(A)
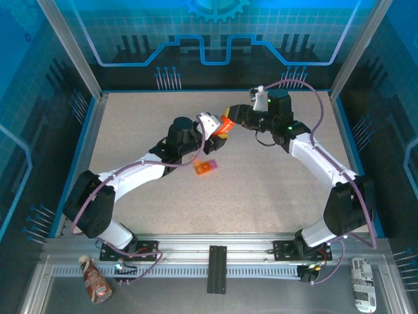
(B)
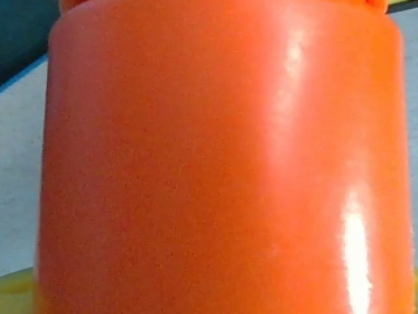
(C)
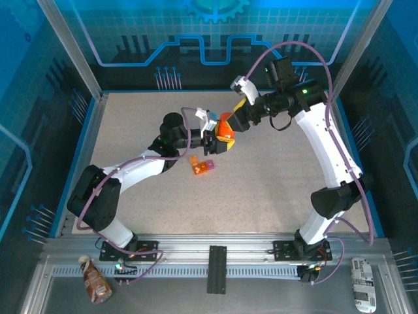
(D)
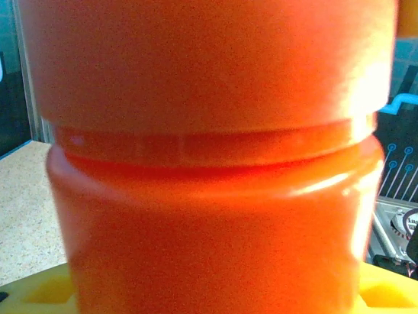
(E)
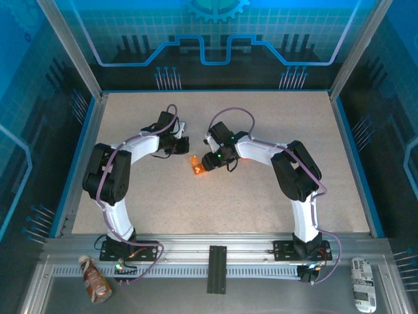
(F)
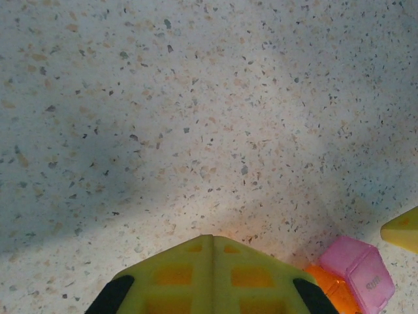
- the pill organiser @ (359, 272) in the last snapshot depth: 14 cm
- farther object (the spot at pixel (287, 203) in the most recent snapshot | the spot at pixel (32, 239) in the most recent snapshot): the spot at pixel (287, 203) in the most recent snapshot
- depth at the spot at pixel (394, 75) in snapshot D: 57 cm
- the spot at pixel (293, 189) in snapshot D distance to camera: 5 cm
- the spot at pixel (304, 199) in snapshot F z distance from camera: 16 cm
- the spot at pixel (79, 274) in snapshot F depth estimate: 11 cm
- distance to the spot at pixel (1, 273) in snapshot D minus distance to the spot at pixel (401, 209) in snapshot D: -26 cm
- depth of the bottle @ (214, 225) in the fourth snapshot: 5 cm
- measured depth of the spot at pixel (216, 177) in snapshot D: 5 cm
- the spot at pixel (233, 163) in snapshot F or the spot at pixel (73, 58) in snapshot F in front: the spot at pixel (73, 58) in snapshot F
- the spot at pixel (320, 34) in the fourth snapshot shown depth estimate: 4 cm
